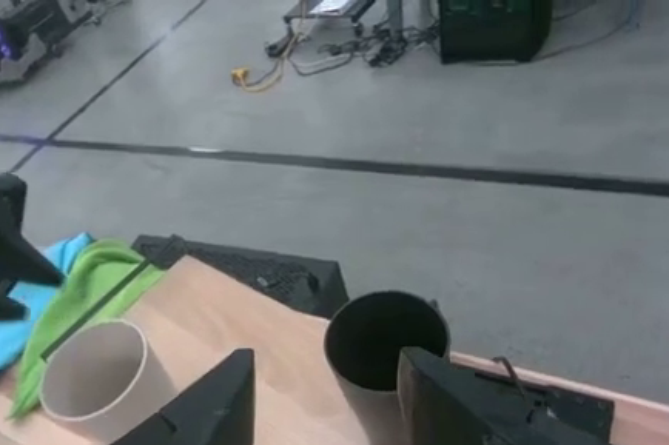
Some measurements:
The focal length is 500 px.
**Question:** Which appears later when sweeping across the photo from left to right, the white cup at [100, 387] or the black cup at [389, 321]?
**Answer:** The black cup

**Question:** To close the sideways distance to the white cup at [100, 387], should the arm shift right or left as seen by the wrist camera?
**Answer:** Left

